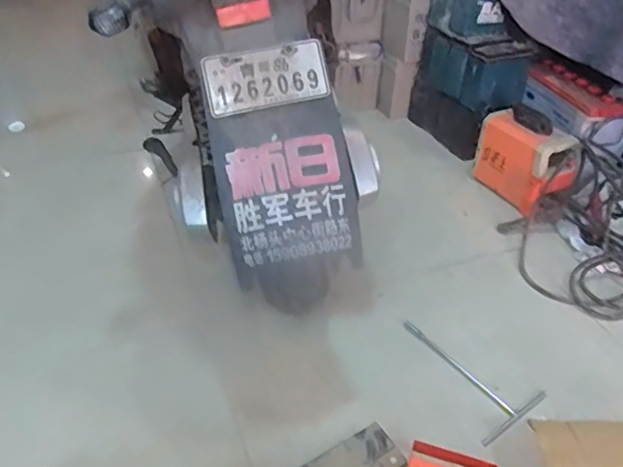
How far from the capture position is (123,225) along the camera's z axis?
4.766 feet

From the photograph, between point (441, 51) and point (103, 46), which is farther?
point (103, 46)

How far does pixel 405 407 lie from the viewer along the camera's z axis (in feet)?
3.469

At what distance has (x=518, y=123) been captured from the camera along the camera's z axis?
1.489 metres

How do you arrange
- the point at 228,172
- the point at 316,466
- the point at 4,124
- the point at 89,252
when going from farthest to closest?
the point at 4,124 > the point at 89,252 > the point at 228,172 > the point at 316,466

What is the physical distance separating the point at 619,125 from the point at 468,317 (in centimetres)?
68.1

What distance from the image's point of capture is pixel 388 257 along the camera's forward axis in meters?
1.344

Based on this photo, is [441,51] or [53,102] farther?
[53,102]

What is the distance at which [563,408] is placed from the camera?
3.328 feet

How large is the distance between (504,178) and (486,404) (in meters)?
0.724

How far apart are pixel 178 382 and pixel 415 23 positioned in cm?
128.4

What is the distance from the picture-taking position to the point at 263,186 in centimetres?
85.1

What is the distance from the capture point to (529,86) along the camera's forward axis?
163.3cm

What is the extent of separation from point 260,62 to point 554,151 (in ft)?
2.878

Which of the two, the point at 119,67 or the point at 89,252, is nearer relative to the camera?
the point at 89,252

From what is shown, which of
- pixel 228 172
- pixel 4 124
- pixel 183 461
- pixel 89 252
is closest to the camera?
pixel 228 172

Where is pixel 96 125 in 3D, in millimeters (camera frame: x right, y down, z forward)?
(-786, -394, 2025)

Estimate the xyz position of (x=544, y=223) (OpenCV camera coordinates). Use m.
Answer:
(0.615, -0.027, 1.466)

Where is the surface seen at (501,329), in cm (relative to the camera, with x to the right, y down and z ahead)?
(40.9, 20.8, 119.4)

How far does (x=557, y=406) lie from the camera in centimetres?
101.9

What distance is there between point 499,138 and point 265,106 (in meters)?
0.921

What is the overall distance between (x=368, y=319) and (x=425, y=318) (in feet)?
0.416

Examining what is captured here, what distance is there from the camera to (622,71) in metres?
1.358
